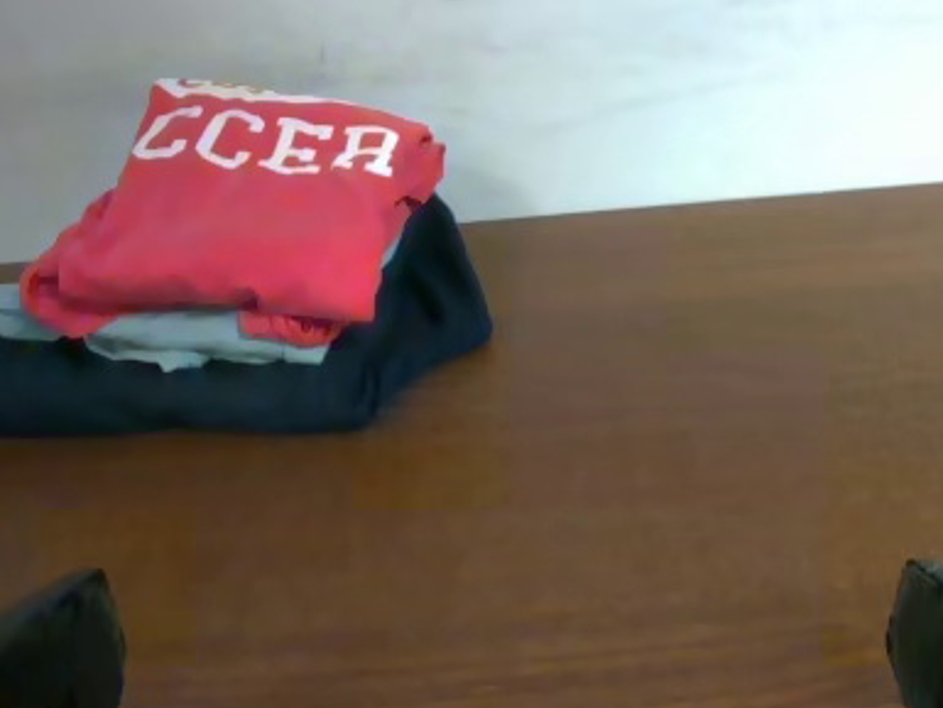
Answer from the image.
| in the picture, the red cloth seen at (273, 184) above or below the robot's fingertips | above |
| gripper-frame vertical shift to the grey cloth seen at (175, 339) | 109 millimeters down |
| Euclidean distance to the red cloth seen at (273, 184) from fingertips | 358 millimeters |
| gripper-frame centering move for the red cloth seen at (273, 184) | 125 millimeters left, then 44 millimeters down |
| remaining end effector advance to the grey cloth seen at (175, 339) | 282 millimeters |
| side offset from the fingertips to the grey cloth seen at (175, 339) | 168 millimeters left |
